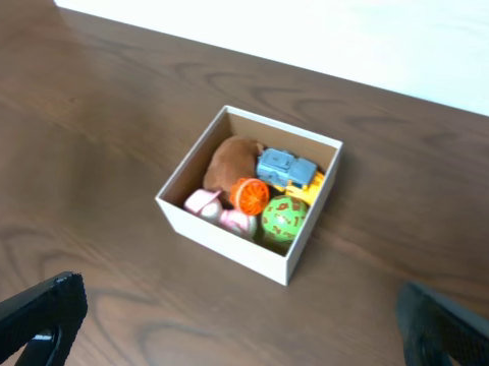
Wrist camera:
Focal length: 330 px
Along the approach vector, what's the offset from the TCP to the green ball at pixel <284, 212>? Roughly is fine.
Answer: 12 inches from the fingertips.
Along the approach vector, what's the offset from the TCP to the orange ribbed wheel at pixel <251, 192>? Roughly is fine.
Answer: 13 inches from the fingertips.
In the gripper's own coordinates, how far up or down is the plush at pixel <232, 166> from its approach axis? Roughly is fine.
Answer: The gripper's vertical error to the plush at pixel <232, 166>, expressed in its own frame, is 4 inches down.
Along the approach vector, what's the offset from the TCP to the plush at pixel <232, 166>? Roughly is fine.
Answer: 14 inches from the fingertips.
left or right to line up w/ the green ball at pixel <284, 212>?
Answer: For the green ball at pixel <284, 212>, it's right.
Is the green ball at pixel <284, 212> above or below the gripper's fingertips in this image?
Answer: In the image, the green ball at pixel <284, 212> is above the gripper's fingertips.
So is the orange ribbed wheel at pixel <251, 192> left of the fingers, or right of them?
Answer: Confirmed: right.
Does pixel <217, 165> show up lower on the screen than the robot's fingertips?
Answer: No.
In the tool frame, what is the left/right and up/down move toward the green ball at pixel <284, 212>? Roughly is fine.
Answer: In gripper coordinates, pointing the fingers straight at the green ball at pixel <284, 212> calls for a shift of 2 inches right and 6 inches down.
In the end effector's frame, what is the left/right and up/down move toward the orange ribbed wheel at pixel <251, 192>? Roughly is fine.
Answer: The gripper should go 1 inch to the right and 5 inches down.
